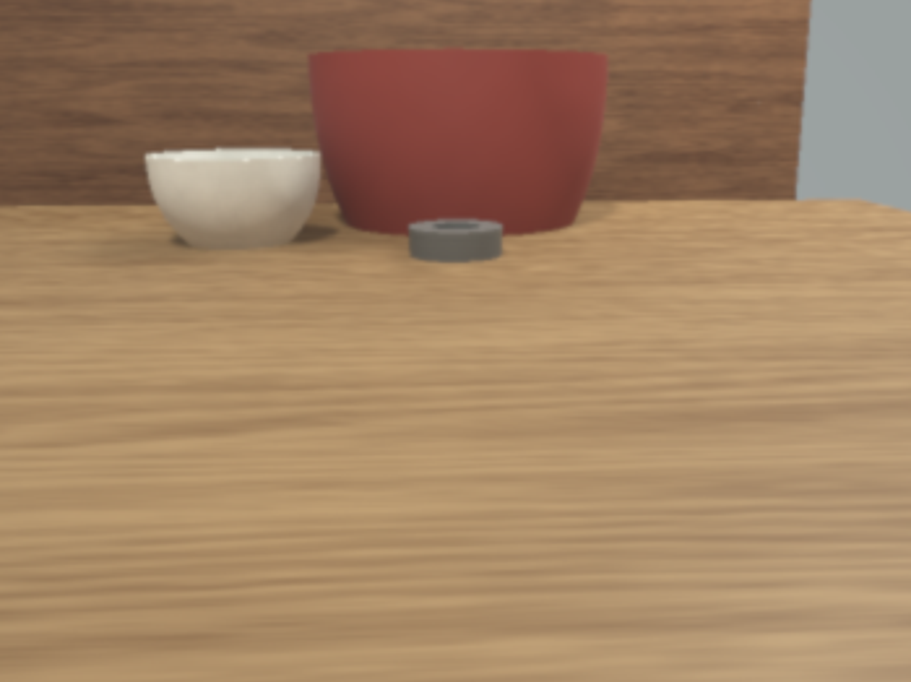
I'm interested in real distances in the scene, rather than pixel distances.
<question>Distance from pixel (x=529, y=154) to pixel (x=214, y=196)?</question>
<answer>0.221 metres</answer>
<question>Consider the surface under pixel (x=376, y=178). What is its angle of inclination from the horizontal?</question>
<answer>76 deg</answer>
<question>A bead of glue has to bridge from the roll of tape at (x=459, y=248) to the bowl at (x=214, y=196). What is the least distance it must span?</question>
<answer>0.082 metres</answer>
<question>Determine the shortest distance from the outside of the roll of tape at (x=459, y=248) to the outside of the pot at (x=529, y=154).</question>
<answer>0.037 metres</answer>
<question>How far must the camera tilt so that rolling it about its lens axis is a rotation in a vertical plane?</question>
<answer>15 deg</answer>
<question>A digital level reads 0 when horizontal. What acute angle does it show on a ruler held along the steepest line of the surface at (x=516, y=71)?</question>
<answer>89 deg</answer>
